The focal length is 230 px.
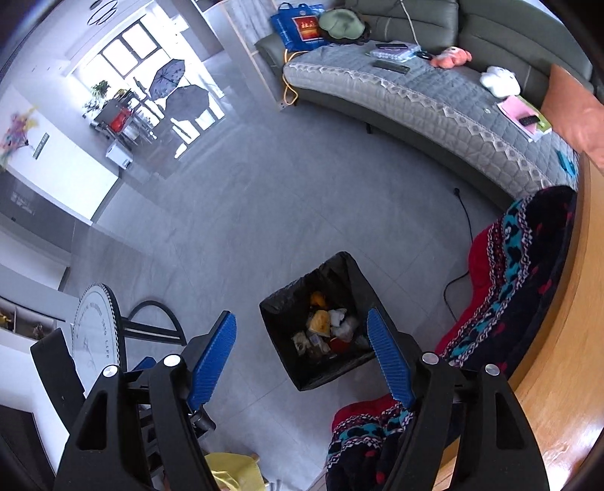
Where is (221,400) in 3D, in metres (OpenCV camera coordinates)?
(-0.380, 0.683, 0.891)

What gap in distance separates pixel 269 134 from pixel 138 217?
53.67 inches

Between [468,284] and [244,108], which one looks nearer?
[468,284]

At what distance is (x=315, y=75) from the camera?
90.3 centimetres

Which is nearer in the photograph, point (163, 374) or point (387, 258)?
point (163, 374)

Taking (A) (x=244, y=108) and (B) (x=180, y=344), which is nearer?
(B) (x=180, y=344)

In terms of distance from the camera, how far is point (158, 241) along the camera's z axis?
1.432 meters

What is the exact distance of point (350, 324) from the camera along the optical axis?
2.633 ft

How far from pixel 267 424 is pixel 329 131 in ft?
5.159

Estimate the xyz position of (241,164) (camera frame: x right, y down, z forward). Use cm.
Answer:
(-39.7, -59.1, 140.1)

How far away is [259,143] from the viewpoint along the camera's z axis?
1424mm

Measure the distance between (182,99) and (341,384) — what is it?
405.2cm

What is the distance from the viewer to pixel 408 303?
2.646ft

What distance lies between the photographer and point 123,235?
1702 mm

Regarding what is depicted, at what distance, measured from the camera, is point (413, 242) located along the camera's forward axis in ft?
2.902

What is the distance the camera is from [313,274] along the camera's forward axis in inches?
29.58

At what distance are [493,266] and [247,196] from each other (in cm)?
121.4

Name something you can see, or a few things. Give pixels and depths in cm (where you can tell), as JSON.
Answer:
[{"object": "grey sofa", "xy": [415, 87], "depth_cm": 63.1}, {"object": "round white side table", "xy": [94, 332]}, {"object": "black liner", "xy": [359, 279], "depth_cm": 68.3}]
